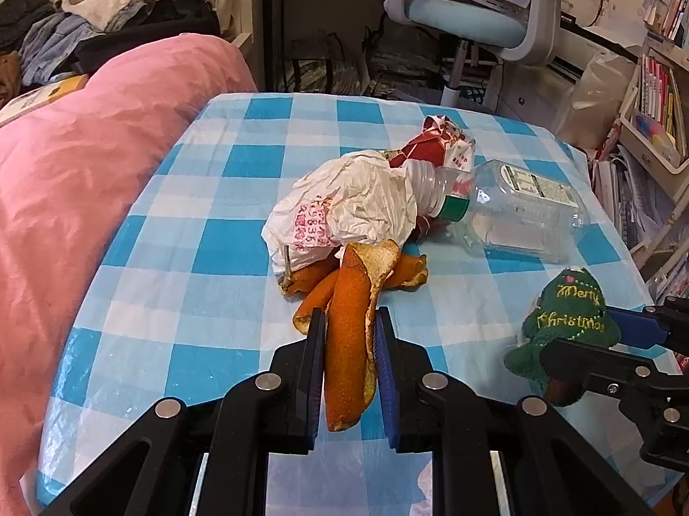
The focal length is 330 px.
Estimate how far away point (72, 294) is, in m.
0.178
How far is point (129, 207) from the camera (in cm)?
25.0
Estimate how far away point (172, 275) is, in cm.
20.7
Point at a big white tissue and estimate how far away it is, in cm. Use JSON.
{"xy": [354, 197], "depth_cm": 19.2}
